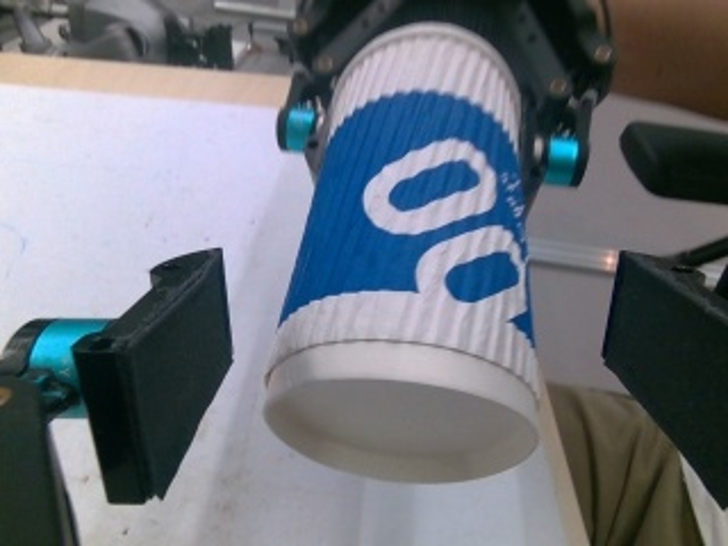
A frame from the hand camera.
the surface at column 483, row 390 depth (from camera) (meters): 0.091
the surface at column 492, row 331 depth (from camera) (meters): 0.097
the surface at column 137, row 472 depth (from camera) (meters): 0.075
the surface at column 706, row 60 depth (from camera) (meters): 0.274
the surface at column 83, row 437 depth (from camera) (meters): 0.224
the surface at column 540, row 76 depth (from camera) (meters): 0.160
